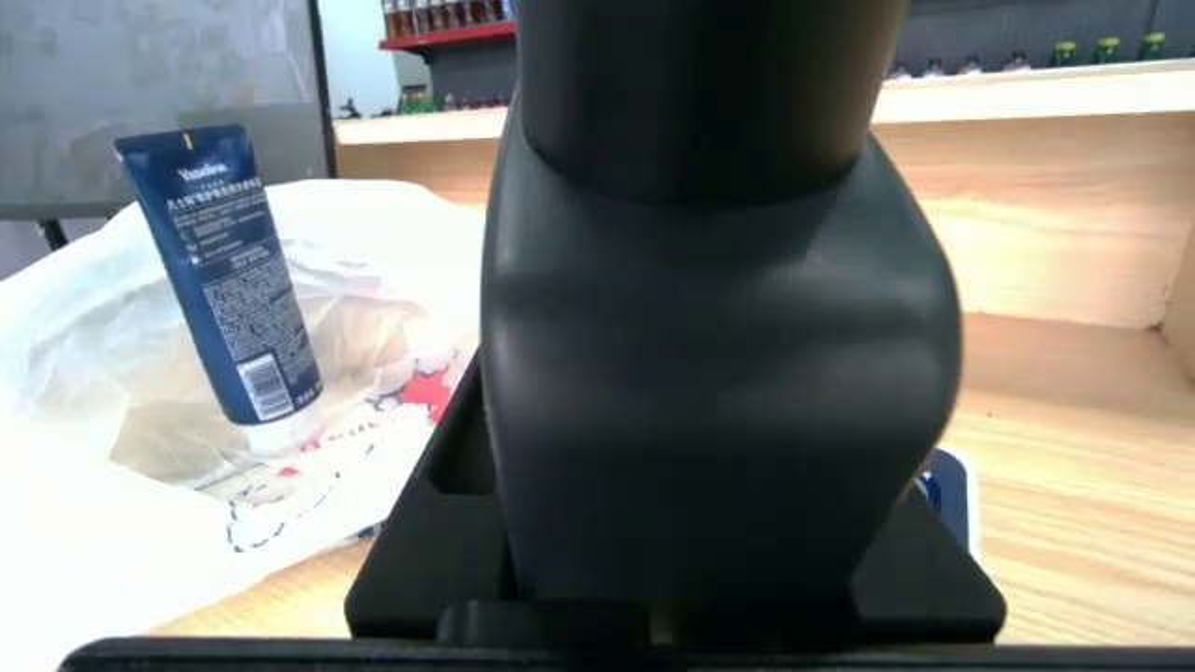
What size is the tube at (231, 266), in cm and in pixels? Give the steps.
Actual size ~ 16.7 cm
Opposite edges: (177, 131), (292, 414)
Size in the image = sqrt((292 - 177)**2 + (414 - 131)**2) = 305 px
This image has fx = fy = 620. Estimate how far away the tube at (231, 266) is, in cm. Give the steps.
Distance = focal length * actual size / size in the image = 620 * 16.7 / 305 = 33.9 cm
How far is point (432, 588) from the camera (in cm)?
7.1
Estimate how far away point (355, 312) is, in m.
0.431
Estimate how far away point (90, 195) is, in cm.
64.5
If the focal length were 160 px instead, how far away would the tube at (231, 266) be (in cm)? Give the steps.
Distance = focal length * actual size / size in the image = 160 * 16.7 / 305 = 8.8 cm
